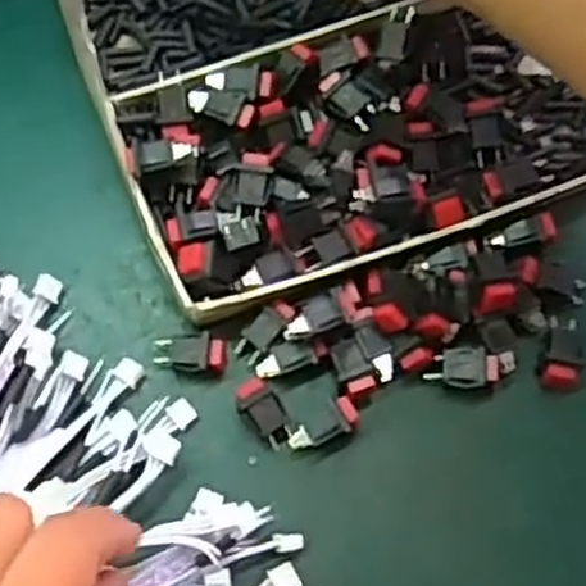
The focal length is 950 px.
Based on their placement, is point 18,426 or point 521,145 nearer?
point 18,426

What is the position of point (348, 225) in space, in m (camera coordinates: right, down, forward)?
(0.019, -0.025, 0.349)

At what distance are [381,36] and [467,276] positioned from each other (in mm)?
99

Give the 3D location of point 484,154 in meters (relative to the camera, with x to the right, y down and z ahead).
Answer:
(0.071, -0.052, 0.366)

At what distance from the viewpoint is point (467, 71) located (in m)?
0.382

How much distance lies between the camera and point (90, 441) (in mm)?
320

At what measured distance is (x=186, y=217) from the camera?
34.1 centimetres

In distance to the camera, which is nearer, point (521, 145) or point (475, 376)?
point (475, 376)

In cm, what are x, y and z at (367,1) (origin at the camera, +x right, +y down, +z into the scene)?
(2.9, -11.7, 38.6)

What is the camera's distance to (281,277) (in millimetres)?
340

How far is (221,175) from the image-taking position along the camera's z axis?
13.69 inches

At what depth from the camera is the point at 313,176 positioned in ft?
1.148

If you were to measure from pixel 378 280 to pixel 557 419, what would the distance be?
0.263ft

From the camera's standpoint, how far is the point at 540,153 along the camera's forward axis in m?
0.370

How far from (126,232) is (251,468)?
10.2 cm

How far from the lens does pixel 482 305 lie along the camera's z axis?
34.2 centimetres

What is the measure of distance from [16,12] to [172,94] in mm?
86

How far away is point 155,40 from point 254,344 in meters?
0.129

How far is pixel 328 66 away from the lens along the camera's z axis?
0.372 meters

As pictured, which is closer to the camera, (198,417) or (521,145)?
(198,417)

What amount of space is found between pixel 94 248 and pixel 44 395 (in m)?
0.064
